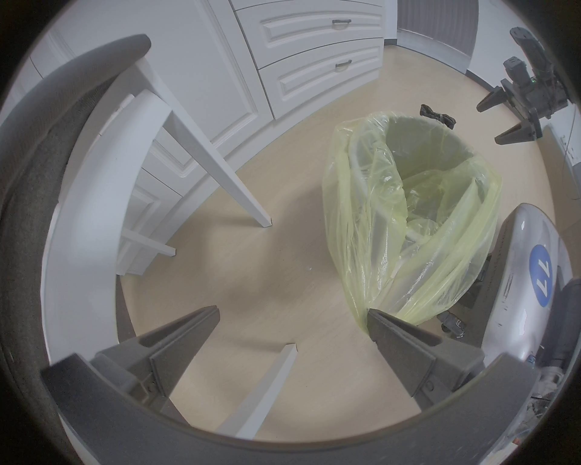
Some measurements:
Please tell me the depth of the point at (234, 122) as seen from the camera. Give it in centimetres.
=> 38.8 cm.
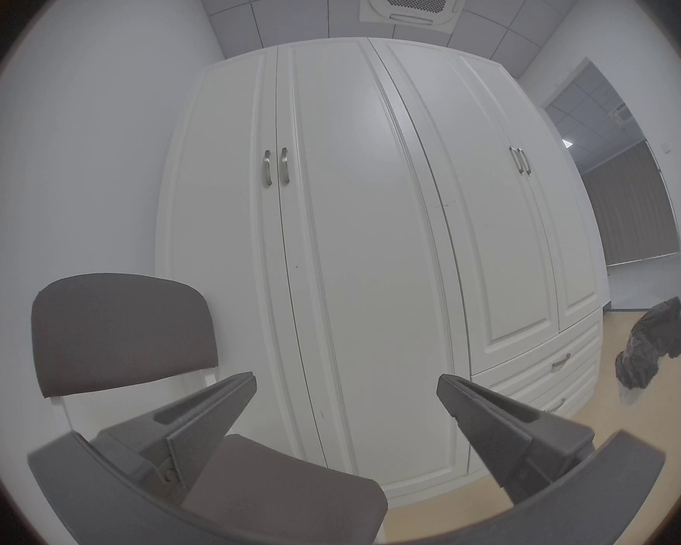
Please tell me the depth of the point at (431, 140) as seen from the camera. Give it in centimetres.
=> 48.6 cm.
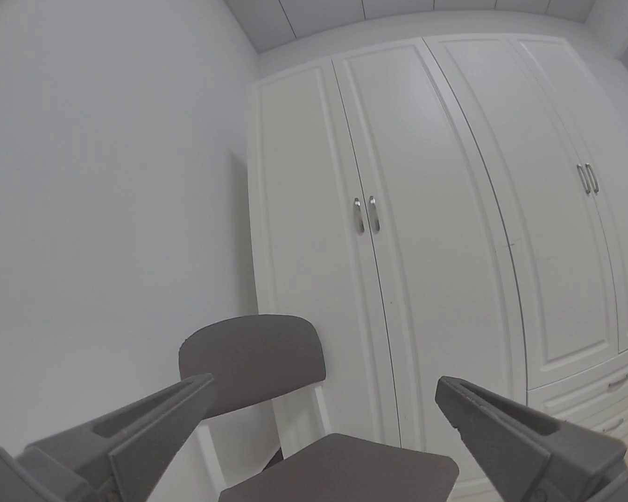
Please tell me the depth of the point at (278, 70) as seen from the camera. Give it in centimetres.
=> 164.9 cm.
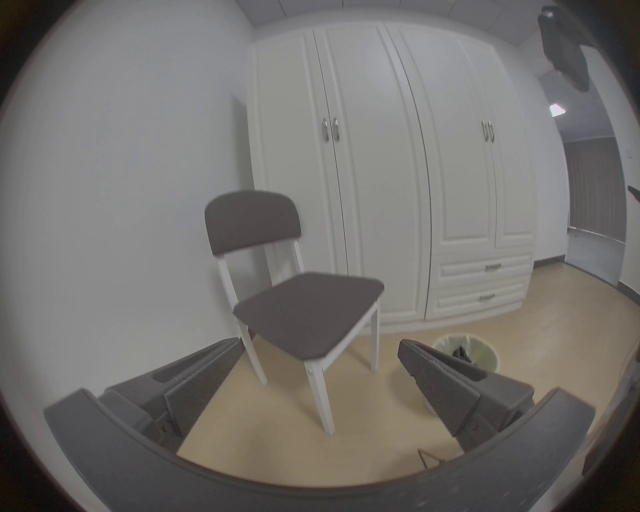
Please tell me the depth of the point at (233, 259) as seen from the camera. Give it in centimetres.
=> 86.4 cm.
